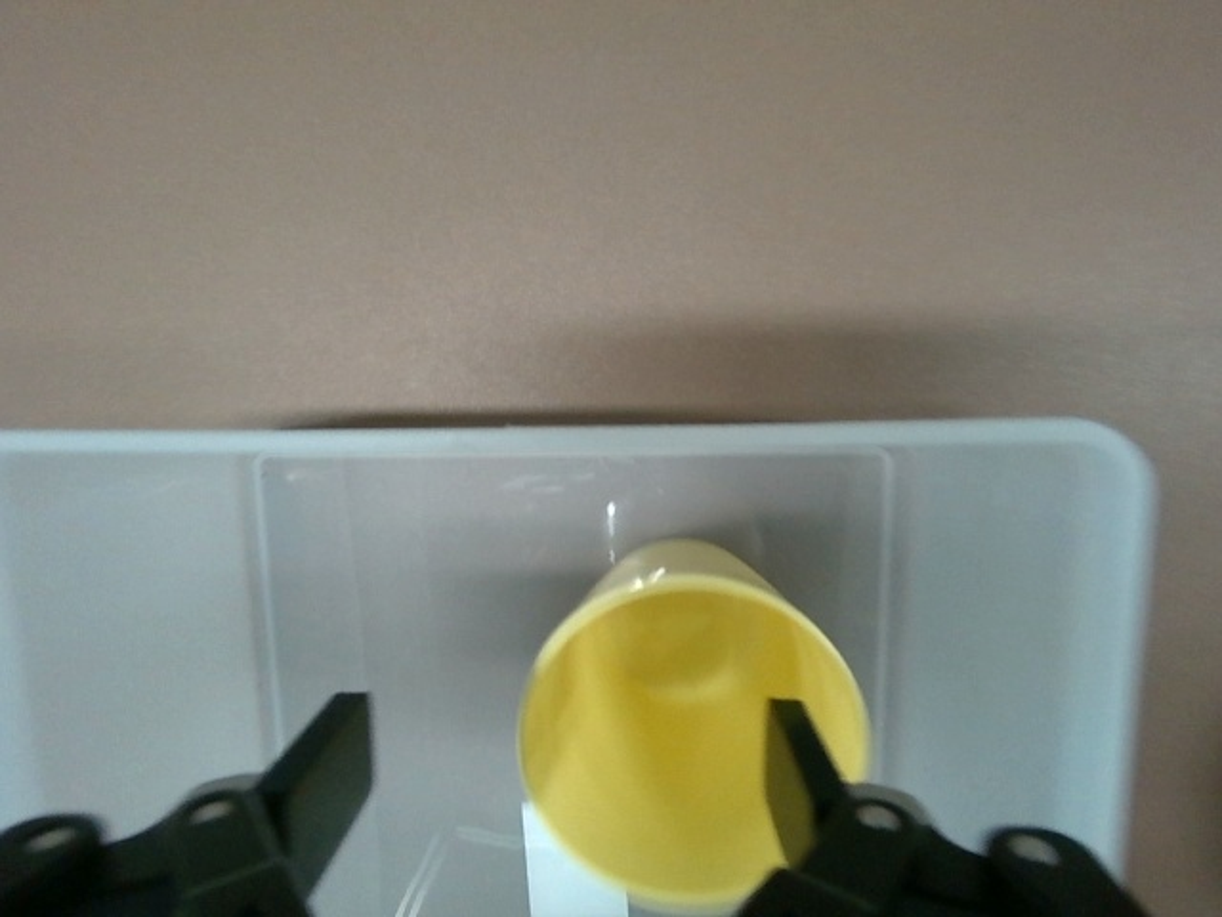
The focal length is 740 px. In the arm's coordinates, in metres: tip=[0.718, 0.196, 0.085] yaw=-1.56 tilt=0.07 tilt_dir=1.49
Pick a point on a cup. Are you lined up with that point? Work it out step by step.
Cup: pixel (642, 717)
Where the gripper would land: (600, 642)
Error right in the image ≈ 0.014 m
Error up in the image ≈ -0.023 m
Image right, in the arm's axes = (cos(yaw), sin(yaw)) = (cos(-1.56), sin(-1.56)) = (0.011, -1.000)
Image up, in the arm's axes = (-sin(yaw), cos(yaw)) = (1.000, 0.011)
Move = error right × image right + error up × image up = 0.014 × (0.011, -1.000) + (-0.023) × (1.000, 0.011) = (-0.023, -0.014) m
New position = tip + move = (0.718, 0.196) + (-0.023, -0.014) = (0.695, 0.182) m
Distance to move = √((-0.023)² + (-0.014)²) = 0.027 m
Lined up (within 0.02 m)? 0.027 ≥ 0.02, so no
